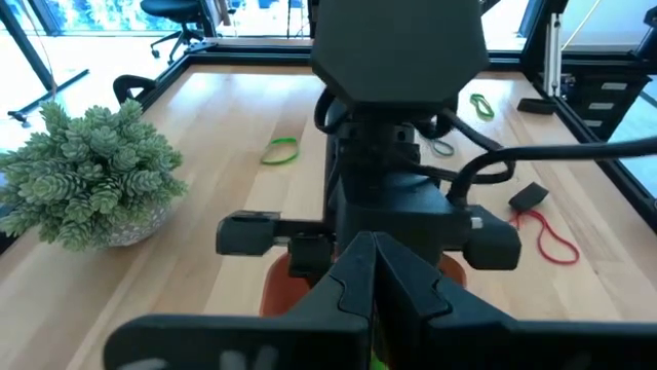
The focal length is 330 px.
The scene depth at pixel (606, 317) is 294 millimetres.
Between pixel (279, 57) and pixel (92, 14), the one lying at greater depth is pixel (92, 14).
Of pixel (600, 234) and pixel (91, 19), the lower depth value goes to pixel (600, 234).
Comparing pixel (557, 72) with pixel (348, 160), the object at greater depth is pixel (557, 72).
